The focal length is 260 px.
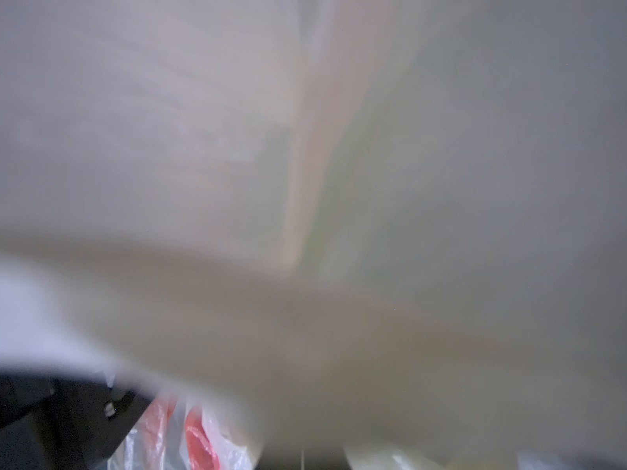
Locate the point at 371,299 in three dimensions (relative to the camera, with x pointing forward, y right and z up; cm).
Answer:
(13.5, 2.9, -3.1)

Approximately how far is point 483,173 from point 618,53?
5.8 cm

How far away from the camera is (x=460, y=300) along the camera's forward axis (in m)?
0.122

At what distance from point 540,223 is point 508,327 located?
1.71 inches

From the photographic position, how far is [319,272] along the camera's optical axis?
0.494 feet

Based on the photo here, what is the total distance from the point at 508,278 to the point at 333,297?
0.262 feet

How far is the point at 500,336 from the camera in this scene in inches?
4.54

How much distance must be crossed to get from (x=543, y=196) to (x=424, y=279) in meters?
0.058

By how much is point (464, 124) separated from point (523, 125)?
2.3cm

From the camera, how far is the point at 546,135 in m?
0.114

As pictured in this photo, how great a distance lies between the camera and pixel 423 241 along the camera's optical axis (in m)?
0.129

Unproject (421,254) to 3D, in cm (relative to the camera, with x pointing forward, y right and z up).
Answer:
(12.9, 5.2, -0.9)

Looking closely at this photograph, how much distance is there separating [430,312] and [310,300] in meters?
0.062

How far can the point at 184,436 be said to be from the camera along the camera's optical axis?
0.505 feet

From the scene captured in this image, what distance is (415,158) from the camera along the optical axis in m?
0.133

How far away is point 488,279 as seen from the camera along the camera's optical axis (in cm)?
11.9

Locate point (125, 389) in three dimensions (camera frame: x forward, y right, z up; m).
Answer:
(0.132, -0.097, -0.075)

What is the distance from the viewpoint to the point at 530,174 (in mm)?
116
